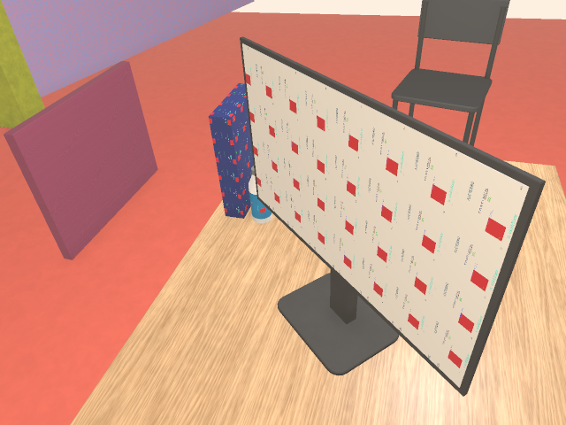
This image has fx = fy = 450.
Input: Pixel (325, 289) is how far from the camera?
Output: 97.6 centimeters.
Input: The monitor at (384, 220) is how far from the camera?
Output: 63.8 centimeters.
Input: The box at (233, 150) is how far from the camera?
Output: 107.6 centimeters.
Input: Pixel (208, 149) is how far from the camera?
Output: 288.9 centimeters.
